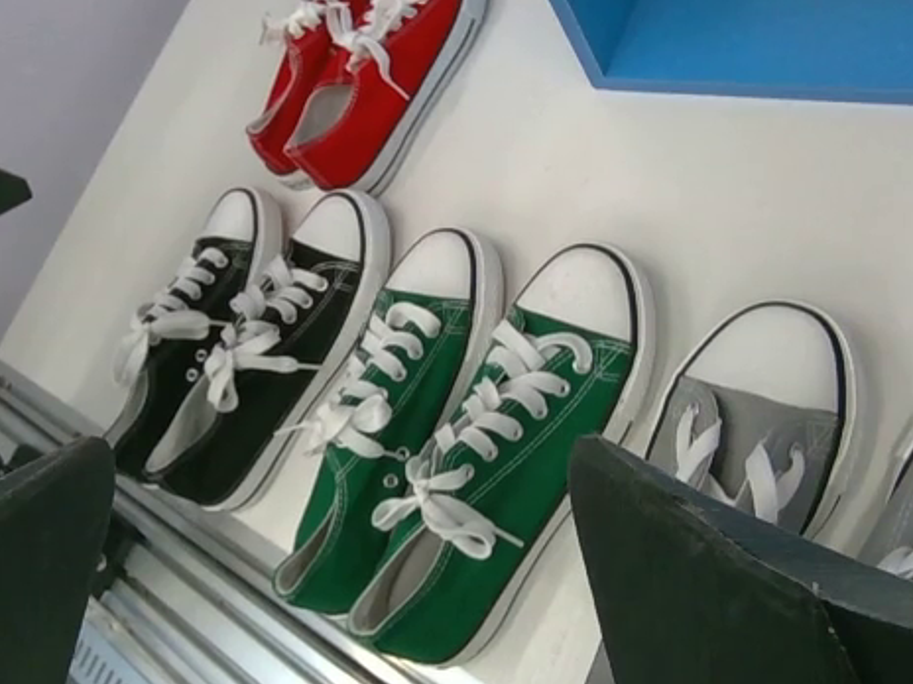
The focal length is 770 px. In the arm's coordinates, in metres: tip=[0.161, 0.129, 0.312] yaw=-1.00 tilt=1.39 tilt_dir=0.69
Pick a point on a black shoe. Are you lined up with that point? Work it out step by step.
Black shoe: pixel (300, 327)
Going straight down, the gripper lands at: (672, 626)
Gap right in the image ≈ -0.205 m
Gap up in the image ≈ 0.211 m
Image right, in the arm's axes = (cos(yaw), sin(yaw)) = (cos(-1.00), sin(-1.00)) = (0.540, -0.841)
Image up, in the arm's axes = (-sin(yaw), cos(yaw)) = (0.841, 0.540)
Move = gap right × image right + gap up × image up = -0.205 × (0.540, -0.841) + 0.211 × (0.841, 0.540) = (0.067, 0.286) m
Goal = tip + move = (0.161, 0.129) + (0.067, 0.286) = (0.228, 0.415) m
Distance to move = √(0.067² + 0.286²) = 0.294 m
Lined up (within 0.02 m)? 0.294 ≥ 0.02, so no
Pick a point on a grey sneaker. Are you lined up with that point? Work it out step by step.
Grey sneaker: pixel (758, 411)
Going straight down, the gripper lands at: (672, 626)
Gap right in the image ≈ 0.063 m
Gap up in the image ≈ 0.085 m
Image right, in the arm's axes = (cos(yaw), sin(yaw)) = (cos(-1.00), sin(-1.00)) = (0.540, -0.841)
Image up, in the arm's axes = (-sin(yaw), cos(yaw)) = (0.841, 0.540)
Move = gap right × image right + gap up × image up = 0.063 × (0.540, -0.841) + 0.085 × (0.841, 0.540) = (0.106, -0.007) m
Goal = tip + move = (0.161, 0.129) + (0.106, -0.007) = (0.267, 0.122) m
Distance to move = √(0.106² + (-0.007)²) = 0.106 m
Lined up (within 0.02 m)? 0.106 ≥ 0.02, so no
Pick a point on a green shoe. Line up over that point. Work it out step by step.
Green shoe: pixel (565, 372)
Going straight down, the gripper lands at: (672, 626)
Gap right in the image ≈ -0.024 m
Gap up in the image ≈ 0.128 m
Image right, in the arm's axes = (cos(yaw), sin(yaw)) = (cos(-1.00), sin(-1.00)) = (0.540, -0.841)
Image up, in the arm's axes = (-sin(yaw), cos(yaw)) = (0.841, 0.540)
Move = gap right × image right + gap up × image up = -0.024 × (0.540, -0.841) + 0.128 × (0.841, 0.540) = (0.095, 0.089) m
Goal = tip + move = (0.161, 0.129) + (0.095, 0.089) = (0.256, 0.218) m
Distance to move = √(0.095² + 0.089²) = 0.130 m
Lined up before the move (within 0.02 m)? 0.130 ≥ 0.02, so no
